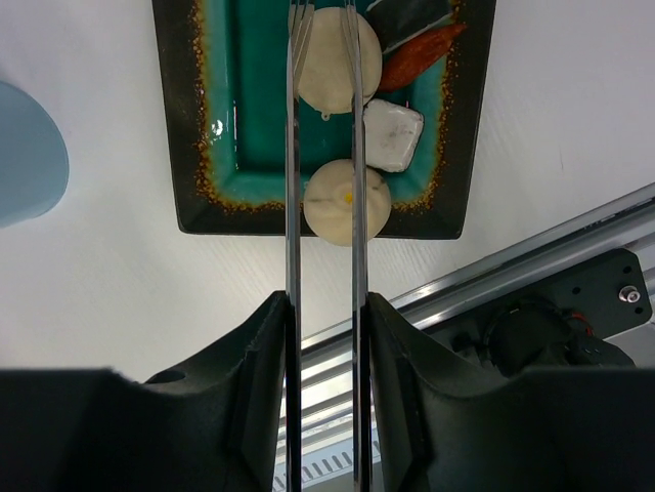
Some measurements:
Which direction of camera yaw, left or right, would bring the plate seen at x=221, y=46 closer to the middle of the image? left
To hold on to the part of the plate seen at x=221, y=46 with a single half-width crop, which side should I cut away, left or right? right
